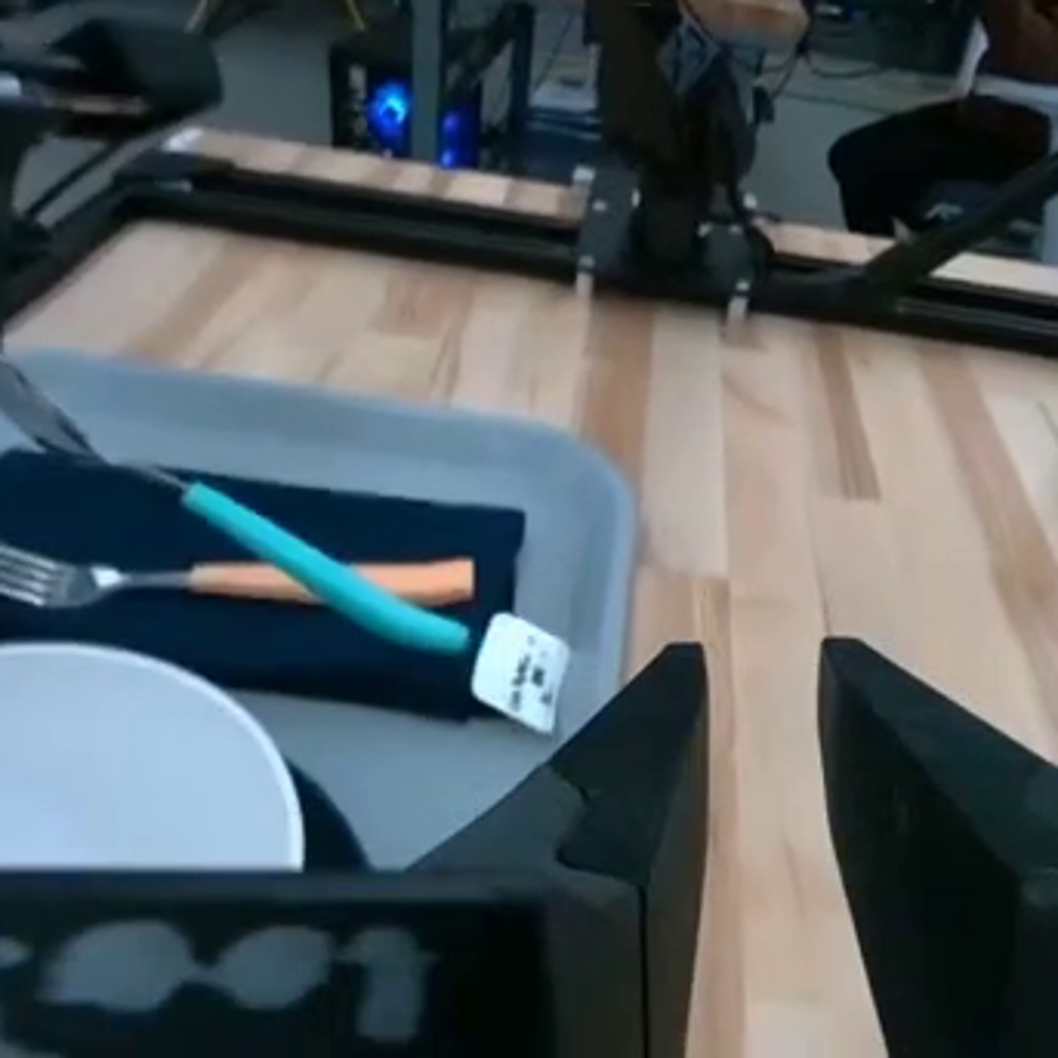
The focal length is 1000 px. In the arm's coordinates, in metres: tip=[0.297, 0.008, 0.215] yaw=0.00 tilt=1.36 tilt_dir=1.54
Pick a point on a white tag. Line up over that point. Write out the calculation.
White tag: pixel (522, 658)
Where the gripper would land: below the image
Error right in the image ≈ -0.044 m
Error up in the image ≈ 0.219 m
Image right, in the arm's axes = (cos(yaw), sin(yaw)) = (cos(0.00), sin(0.00)) = (1.000, 0.000)
Image up, in the arm's axes = (-sin(yaw), cos(yaw)) = (0.000, 1.000)
Move = error right × image right + error up × image up = -0.044 × (1.000, 0.000) + 0.219 × (0.000, 1.000) = (-0.044, 0.219) m
Target = tip + move = (0.297, 0.008) + (-0.044, 0.219) = (0.253, 0.227) m
Distance to move = √((-0.044)² + 0.219²) = 0.223 m
Lined up before moving (within 0.02 m)? 0.223 ≥ 0.02, so no
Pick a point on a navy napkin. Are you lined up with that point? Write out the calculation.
Navy napkin: pixel (75, 513)
Where the gripper would land: below the image
Error right in the image ≈ -0.242 m
Error up in the image ≈ 0.271 m
Image right, in the arm's axes = (cos(yaw), sin(yaw)) = (cos(0.00), sin(0.00)) = (1.000, 0.000)
Image up, in the arm's axes = (-sin(yaw), cos(yaw)) = (0.000, 1.000)
Move = error right × image right + error up × image up = -0.242 × (1.000, 0.000) + 0.271 × (0.000, 1.000) = (-0.242, 0.271) m
Target = tip + move = (0.297, 0.008) + (-0.242, 0.271) = (0.055, 0.279) m
Distance to move = √((-0.242)² + 0.271²) = 0.363 m
Lined up (within 0.02 m)? 0.363 ≥ 0.02, so no
